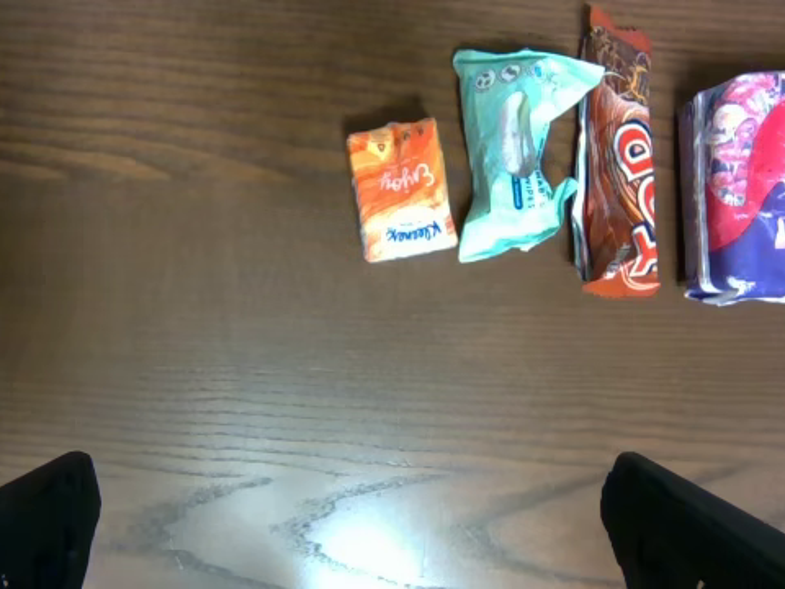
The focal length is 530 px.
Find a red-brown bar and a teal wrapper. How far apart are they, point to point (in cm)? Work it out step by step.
Red-brown bar: at (619, 156), depth ~ 29.6 cm
Teal wrapper: at (517, 151), depth ~ 28.7 cm
Difference in the image plane ~ 6.0 cm
Depth difference = 29.6 - 28.7 = 0.9 cm
Straight-line distance = sqrt(difference in the image plane**2 + depth difference**2) = sqrt(6.0**2 + 0.9**2) = 6.1 cm
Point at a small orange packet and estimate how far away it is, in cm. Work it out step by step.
Location: (403, 190)
Opposite edges: (390, 123), (412, 255)
Size in the image = sqrt((412 - 390)**2 + (255 - 123)**2) = 134 px
Real size ~ 7.6 cm
Distance = focal length * real size / size in the image = 530 * 7.6 / 134 = 30.1 cm
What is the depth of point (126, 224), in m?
0.32
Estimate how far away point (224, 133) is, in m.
0.32
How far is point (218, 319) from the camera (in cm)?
32.2
